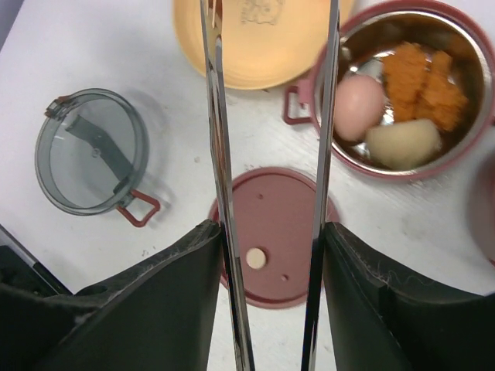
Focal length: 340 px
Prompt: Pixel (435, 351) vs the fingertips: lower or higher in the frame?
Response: Lower

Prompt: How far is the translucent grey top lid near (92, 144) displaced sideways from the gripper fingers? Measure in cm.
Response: 22.9 cm left

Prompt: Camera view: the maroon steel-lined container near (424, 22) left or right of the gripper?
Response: Right

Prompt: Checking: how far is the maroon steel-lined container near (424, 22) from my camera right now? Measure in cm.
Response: ~27.6 cm

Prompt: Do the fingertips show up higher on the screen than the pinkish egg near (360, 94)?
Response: No

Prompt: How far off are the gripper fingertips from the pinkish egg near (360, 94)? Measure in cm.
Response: ~18.9 cm

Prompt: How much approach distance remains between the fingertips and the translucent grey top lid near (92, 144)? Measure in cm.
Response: ~22.6 cm

